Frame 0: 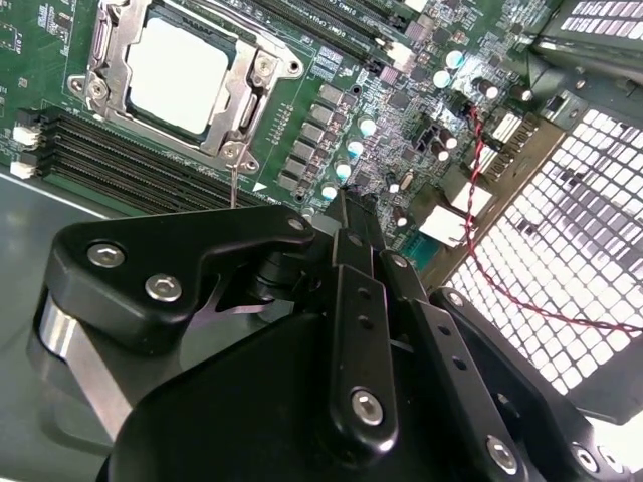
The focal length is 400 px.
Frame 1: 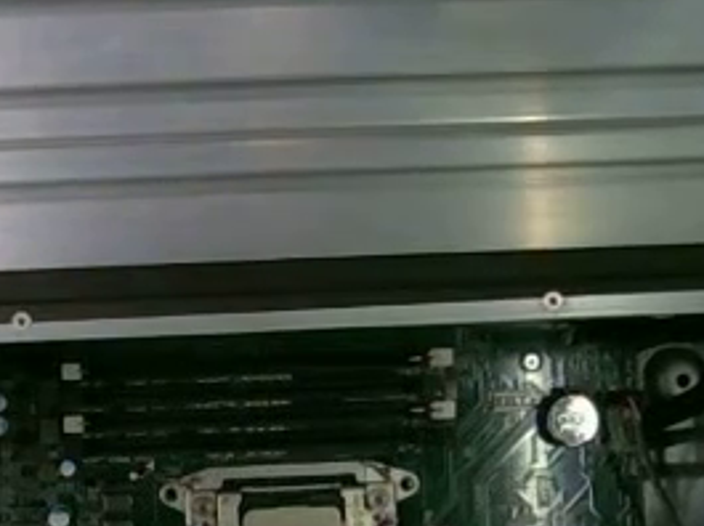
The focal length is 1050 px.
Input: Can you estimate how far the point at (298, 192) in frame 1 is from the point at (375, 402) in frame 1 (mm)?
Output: I'd say 97 millimetres.
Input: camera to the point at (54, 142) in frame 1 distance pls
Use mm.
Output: Its depth is about 439 millimetres.
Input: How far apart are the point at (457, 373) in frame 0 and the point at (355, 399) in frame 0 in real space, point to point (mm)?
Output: Estimated: 26 millimetres.
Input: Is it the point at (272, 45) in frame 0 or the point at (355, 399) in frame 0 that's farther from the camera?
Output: That's the point at (272, 45) in frame 0.
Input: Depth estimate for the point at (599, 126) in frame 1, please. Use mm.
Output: Roughly 474 millimetres from the viewpoint.
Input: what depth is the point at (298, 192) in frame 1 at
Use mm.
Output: That's 452 millimetres.
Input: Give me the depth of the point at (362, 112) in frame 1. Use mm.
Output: 460 millimetres or so.
